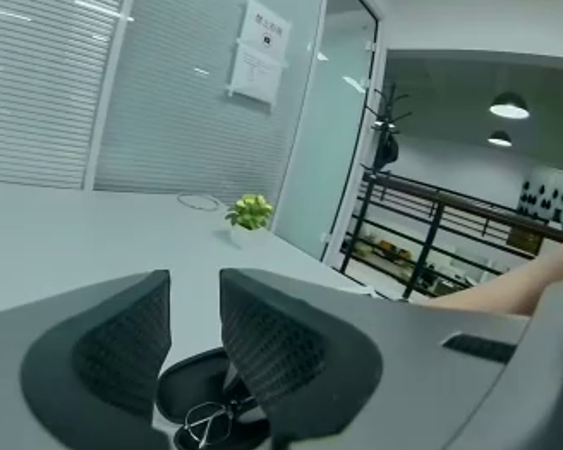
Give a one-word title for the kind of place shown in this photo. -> Office
how far away is the case at pixel <193, 377> from the camera in this shot
Report lengths in cm. -> 31 centimetres
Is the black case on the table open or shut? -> The black case is open.
From this vantage point, how far off is point <326, 100>? Report lengths in cm. -> 167 centimetres
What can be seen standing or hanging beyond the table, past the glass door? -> Coat rack, railing, ceiling lamps
